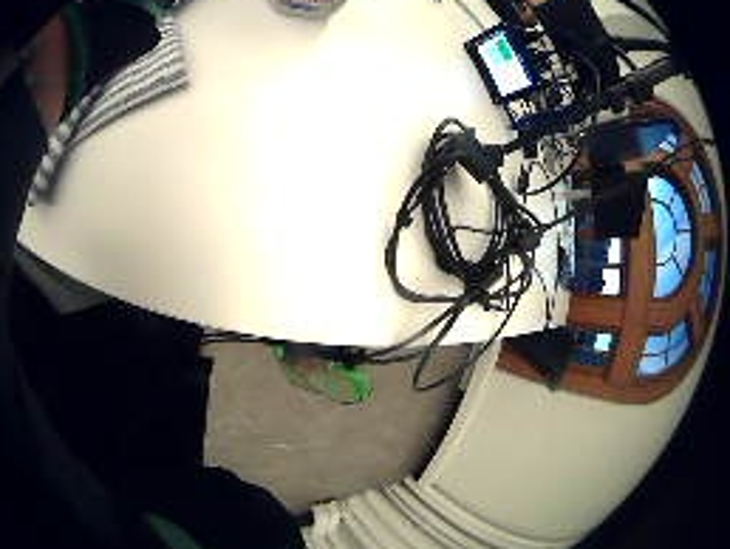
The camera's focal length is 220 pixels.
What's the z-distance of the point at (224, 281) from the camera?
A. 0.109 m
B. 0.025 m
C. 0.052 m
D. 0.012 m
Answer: A.
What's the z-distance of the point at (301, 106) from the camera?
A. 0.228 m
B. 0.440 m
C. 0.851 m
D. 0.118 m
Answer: D.
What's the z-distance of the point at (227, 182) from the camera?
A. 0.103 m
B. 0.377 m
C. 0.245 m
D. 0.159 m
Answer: A.
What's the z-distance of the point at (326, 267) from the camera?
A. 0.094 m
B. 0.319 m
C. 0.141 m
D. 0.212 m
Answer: C.
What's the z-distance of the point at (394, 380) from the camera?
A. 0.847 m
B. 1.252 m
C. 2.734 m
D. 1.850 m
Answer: B.
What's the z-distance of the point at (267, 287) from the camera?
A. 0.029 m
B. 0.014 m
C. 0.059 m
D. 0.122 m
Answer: D.
